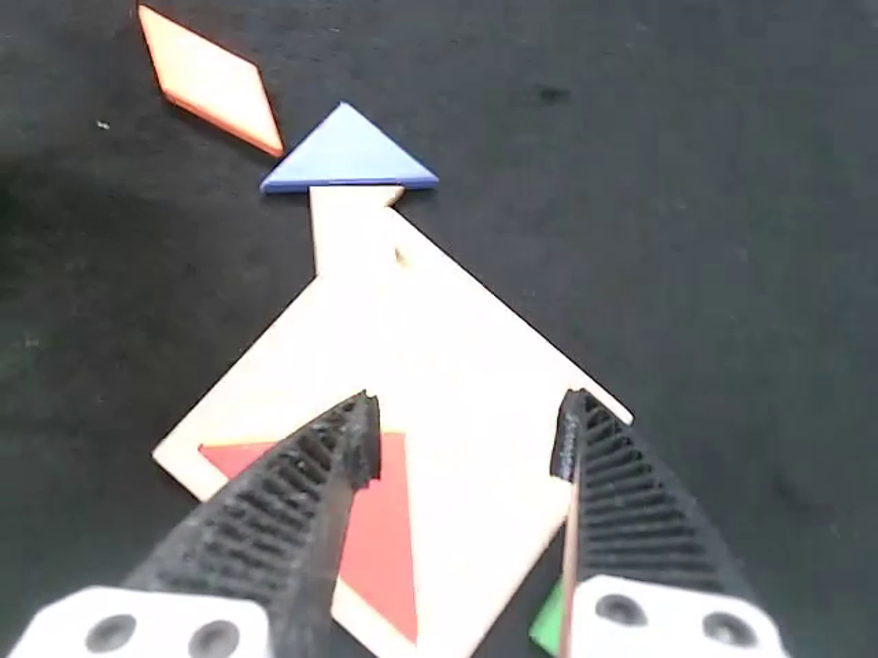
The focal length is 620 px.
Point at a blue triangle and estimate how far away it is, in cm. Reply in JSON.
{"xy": [351, 156], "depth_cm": 24.9}
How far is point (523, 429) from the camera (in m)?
0.236
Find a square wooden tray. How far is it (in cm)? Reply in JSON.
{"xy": [453, 343], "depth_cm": 24.0}
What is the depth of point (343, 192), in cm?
24.4
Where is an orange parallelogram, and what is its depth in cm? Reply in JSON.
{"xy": [207, 78], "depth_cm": 24.8}
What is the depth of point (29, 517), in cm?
20.7
